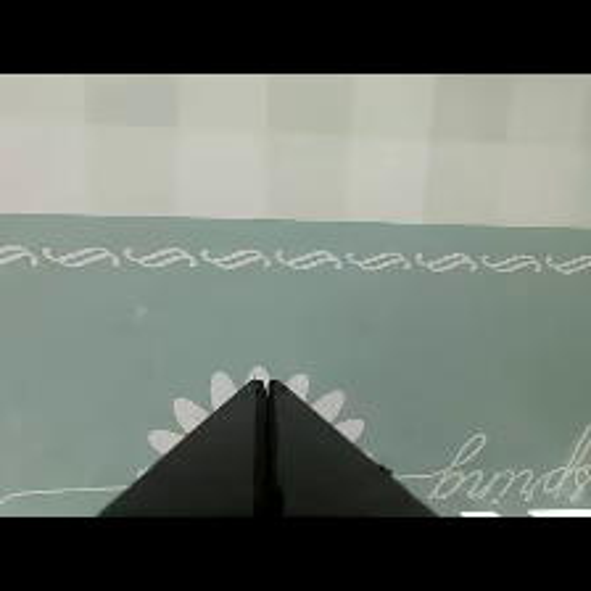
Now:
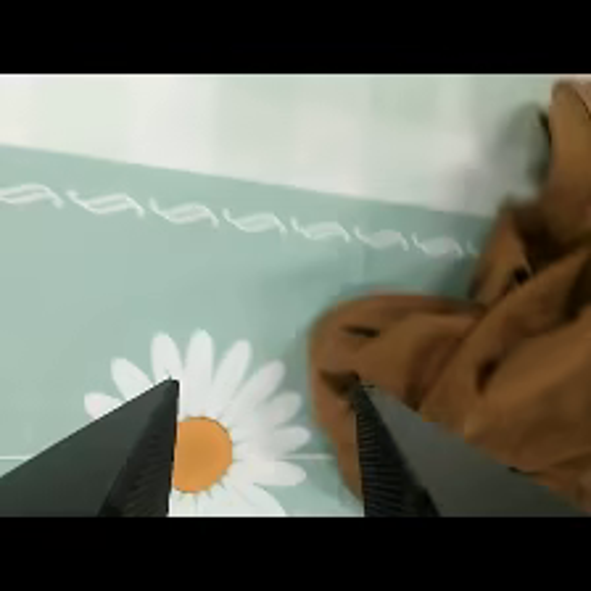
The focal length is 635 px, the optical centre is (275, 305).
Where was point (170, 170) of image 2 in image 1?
[212, 214]
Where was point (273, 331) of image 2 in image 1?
[328, 360]
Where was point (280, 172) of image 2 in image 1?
[326, 202]
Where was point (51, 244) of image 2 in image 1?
[106, 297]
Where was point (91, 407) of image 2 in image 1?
[156, 442]
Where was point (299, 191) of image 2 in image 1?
[347, 219]
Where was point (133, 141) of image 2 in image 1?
[174, 190]
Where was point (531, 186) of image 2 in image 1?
out of view
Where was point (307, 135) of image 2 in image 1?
[352, 161]
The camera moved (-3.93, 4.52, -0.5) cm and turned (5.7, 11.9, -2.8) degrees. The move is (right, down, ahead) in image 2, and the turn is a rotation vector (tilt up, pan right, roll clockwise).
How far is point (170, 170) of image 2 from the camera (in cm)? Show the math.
Match in image 1: (212, 214)
Lens distortion: small
Corrected for the turn = (212, 214) rotated by (-5.7, -11.9, 2.8) degrees = (78, 269)
Shift in y = 269 - 170 = 99 px
Pixels from centre = 269 - 305 = -36 px
Depth = (focal length * move down - pixels from centre * move ahead) / shift = (635 * 4.52 - (-36) * (-0.5)) / 99 = (2870.2 - 18) / 99 = 2852.2 / 99 = 28.8 cm
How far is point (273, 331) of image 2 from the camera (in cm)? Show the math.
Match in image 1: (328, 360)
Lens distortion: small
Corrected for the turn = (328, 360) rotated by (-5.7, -11.9, 2.8) degrees = (191, 424)
Shift in y = 424 - 331 = 93 px
Pixels from centre = 424 - 305 = 119 px
Depth = (focal length * move down - pixels from centre * move ahead) / shift = (635 * 4.52 - 119 * (-0.5)) / 93 = (2870.2 - (-59.5)) / 93 = 2929.7 / 93 = 31.5 cm
